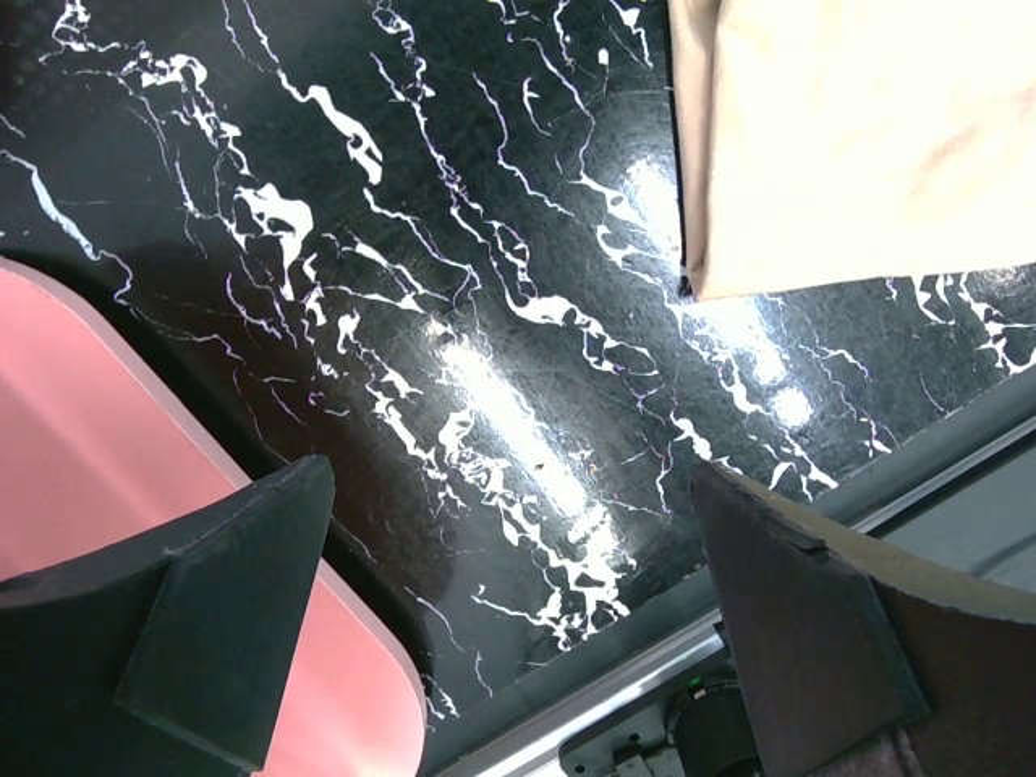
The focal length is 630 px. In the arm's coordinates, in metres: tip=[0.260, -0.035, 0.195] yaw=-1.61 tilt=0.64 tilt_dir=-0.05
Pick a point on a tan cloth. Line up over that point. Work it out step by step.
Tan cloth: at (871, 154)
Spot straight below the gripper: (513, 352)
Gap right in the picture ≈ 0.170 m
Gap up in the picture ≈ 0.100 m
Picture right, in the arm's axes = (cos(yaw), sin(yaw)) = (cos(-1.61), sin(-1.61)) = (-0.039, -0.999)
Picture up, in the arm's axes = (-sin(yaw), cos(yaw)) = (0.999, -0.039)
Move = gap right × picture right + gap up × picture up = 0.170 × (-0.039, -0.999) + 0.100 × (0.999, -0.039) = (0.093, -0.174) m
New position = tip + move = (0.260, -0.035) + (0.093, -0.174) = (0.353, -0.209) m
Length of the move = √(0.093² + (-0.174)²) = 0.197 m
Already lined up (within 0.02 m)? 0.197 ≥ 0.02, so no
